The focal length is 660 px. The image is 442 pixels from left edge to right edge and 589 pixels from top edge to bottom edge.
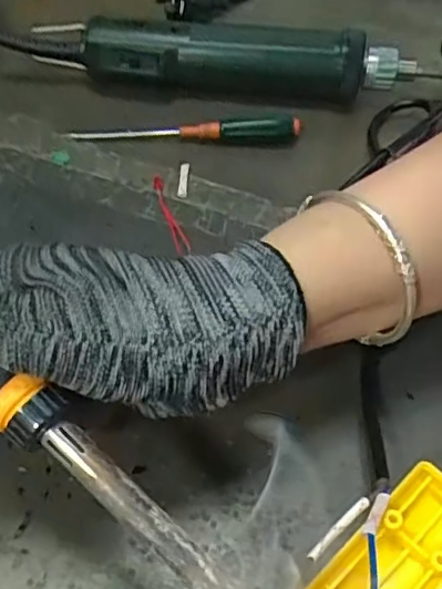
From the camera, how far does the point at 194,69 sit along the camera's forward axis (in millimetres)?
461

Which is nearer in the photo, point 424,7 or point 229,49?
point 229,49

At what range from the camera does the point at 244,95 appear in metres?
0.467

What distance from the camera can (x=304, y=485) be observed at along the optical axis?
11.24 inches

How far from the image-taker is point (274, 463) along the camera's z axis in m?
0.291

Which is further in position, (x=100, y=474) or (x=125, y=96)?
(x=125, y=96)

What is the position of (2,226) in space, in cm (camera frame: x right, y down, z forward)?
(-12.7, -3.9, 38.2)

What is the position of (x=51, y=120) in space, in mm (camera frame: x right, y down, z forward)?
(-115, -116, 453)

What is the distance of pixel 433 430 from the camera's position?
30.7 cm

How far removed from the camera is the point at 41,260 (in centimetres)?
22.1

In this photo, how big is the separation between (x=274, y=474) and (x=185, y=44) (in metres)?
0.303

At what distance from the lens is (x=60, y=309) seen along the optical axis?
0.204 metres

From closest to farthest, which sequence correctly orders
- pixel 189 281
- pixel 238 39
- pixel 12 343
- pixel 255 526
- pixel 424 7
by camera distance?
pixel 12 343, pixel 189 281, pixel 255 526, pixel 238 39, pixel 424 7

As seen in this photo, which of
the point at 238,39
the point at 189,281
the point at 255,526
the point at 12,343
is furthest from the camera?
the point at 238,39

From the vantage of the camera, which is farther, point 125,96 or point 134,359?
point 125,96

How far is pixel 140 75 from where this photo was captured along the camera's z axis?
0.458 m

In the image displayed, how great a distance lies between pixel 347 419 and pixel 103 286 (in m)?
0.150

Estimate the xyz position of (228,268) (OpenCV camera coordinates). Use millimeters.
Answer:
(3, -9, 235)

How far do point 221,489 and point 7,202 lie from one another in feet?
0.719

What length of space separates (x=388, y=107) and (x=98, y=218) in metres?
0.212

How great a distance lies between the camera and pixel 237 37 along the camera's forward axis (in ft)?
1.481

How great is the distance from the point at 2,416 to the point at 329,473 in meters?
0.150

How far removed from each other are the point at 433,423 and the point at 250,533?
0.103 m
